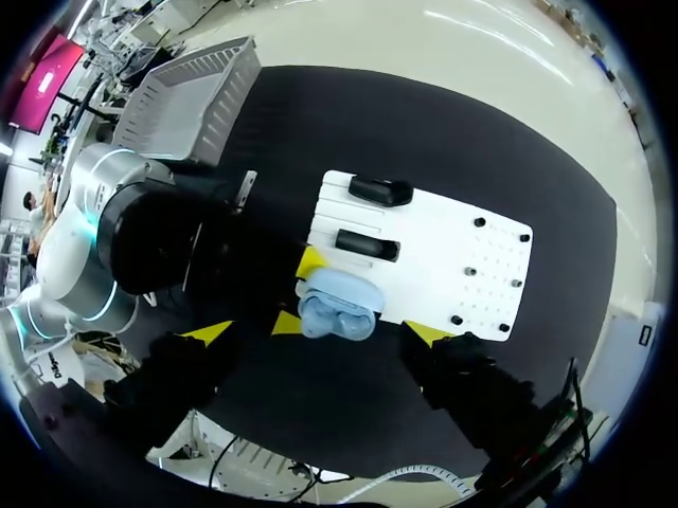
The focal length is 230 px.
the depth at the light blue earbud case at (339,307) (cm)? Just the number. 12.9
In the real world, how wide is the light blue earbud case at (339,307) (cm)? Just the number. 4.8
